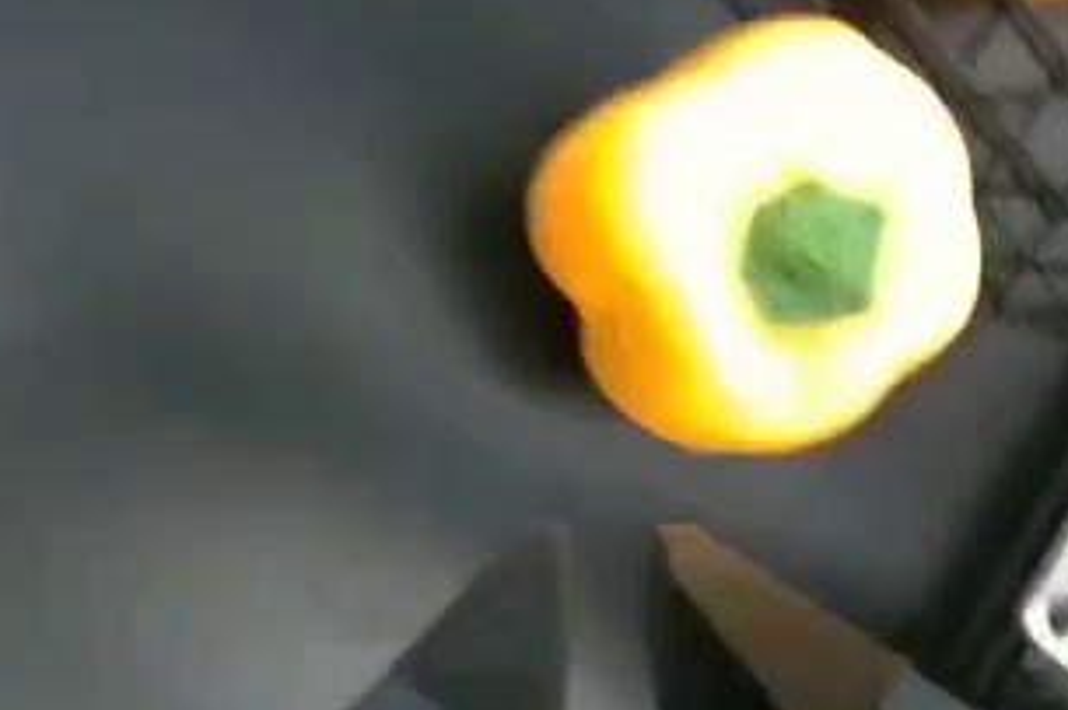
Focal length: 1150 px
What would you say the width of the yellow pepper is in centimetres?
8.3 cm
